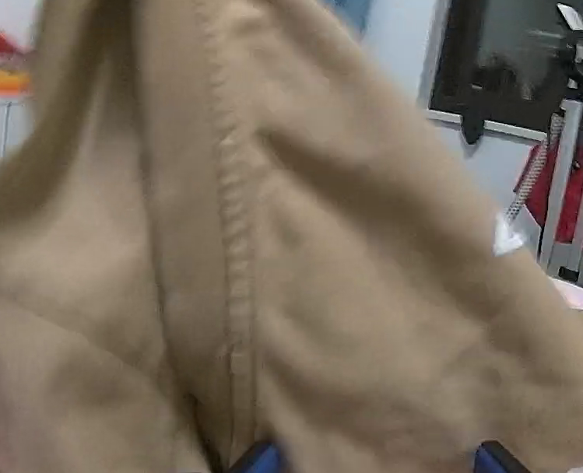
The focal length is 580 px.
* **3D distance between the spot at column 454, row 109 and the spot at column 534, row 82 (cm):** 28
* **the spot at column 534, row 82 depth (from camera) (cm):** 174
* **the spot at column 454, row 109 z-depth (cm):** 184
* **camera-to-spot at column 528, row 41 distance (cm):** 175
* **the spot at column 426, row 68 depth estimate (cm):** 186
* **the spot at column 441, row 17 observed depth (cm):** 183
